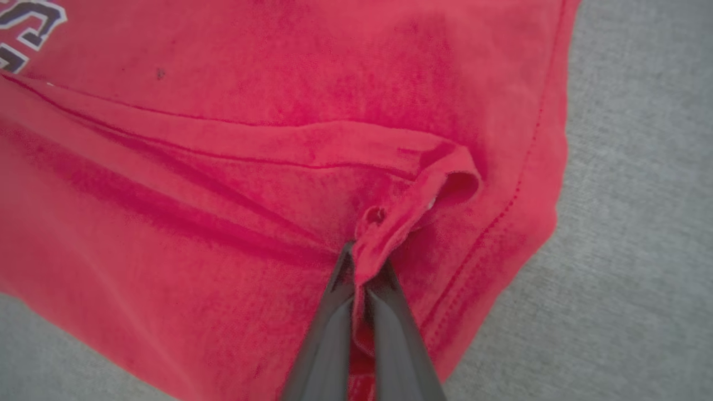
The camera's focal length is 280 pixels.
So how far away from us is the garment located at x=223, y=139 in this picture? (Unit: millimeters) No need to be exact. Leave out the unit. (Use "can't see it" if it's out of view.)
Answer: 105
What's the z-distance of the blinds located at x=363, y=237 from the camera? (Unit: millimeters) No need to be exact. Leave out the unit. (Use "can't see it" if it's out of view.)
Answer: can't see it
